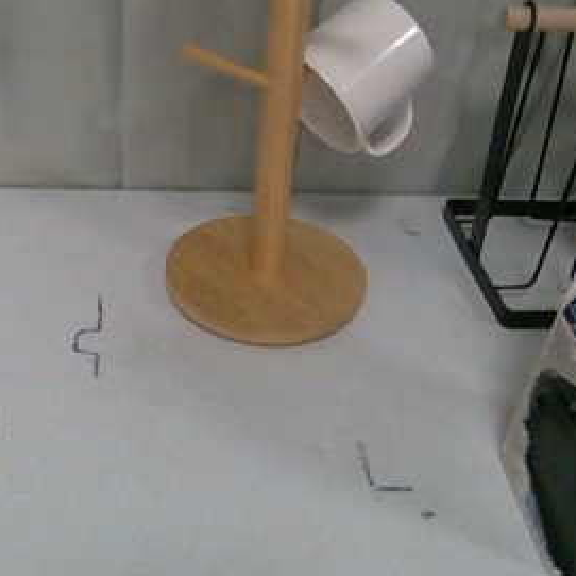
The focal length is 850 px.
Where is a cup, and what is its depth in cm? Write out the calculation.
Location: (366, 56)
Endpoints: (305, 53), (411, 91)
Apparent size = √((411 − 305)² + (91 − 53)²) = 113 px
Actual size ≈ 6.6 cm
Distance = focal length × actual size ÷ apparent size = 850 × 6.6 ÷ 113 = 49.6 cm
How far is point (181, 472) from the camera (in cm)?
41.4
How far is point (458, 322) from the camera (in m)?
0.518
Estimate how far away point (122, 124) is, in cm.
58.8
